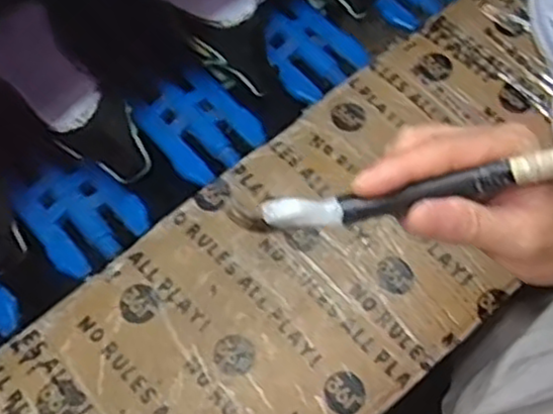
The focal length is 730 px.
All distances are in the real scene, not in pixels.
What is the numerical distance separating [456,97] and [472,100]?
0.053ft

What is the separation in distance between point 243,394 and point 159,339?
8.2cm

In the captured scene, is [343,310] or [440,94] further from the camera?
[440,94]

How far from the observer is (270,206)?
1.099 feet

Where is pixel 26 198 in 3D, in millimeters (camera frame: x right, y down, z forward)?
(-235, -9, 709)

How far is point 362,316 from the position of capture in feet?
1.997

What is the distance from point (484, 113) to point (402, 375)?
0.264 meters

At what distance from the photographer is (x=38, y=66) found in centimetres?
68.0

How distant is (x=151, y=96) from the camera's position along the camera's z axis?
75.7 centimetres

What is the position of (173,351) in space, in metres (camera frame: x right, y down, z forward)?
(-0.082, 0.116, 0.604)

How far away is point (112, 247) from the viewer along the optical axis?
0.679 m

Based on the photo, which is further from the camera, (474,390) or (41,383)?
(474,390)

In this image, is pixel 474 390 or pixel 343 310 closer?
pixel 343 310

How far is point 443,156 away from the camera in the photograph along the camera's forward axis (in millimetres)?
333

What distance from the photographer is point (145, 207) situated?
2.302 feet

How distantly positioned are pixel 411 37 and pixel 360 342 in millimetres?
317

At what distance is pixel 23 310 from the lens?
668 mm

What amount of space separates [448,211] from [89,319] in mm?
380

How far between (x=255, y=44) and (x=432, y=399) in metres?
0.425

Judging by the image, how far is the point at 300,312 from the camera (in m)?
0.611

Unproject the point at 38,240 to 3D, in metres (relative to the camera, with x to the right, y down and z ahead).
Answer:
(-0.216, 0.030, 0.688)
